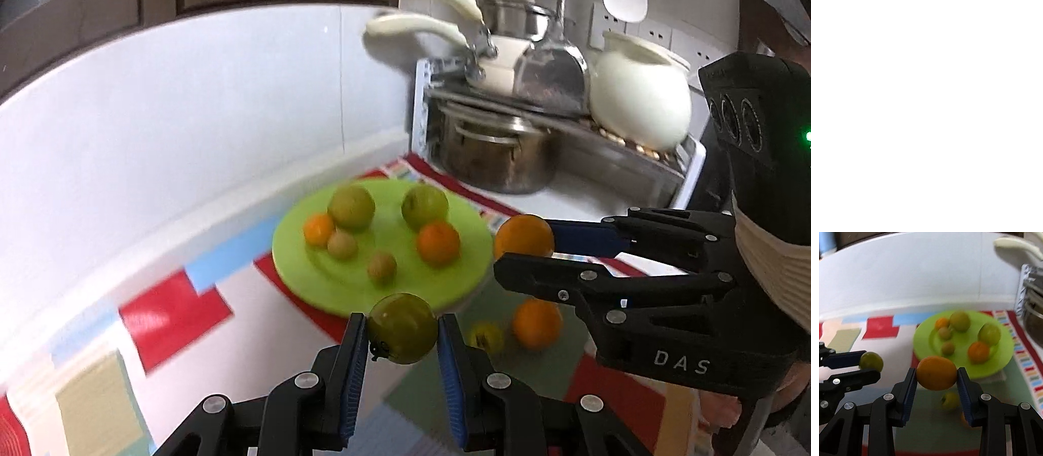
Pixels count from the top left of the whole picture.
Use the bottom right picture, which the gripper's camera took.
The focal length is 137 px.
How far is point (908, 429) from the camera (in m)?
0.16
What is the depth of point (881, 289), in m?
0.35
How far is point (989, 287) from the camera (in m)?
0.36
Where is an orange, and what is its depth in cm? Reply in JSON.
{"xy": [936, 372], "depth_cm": 10.6}
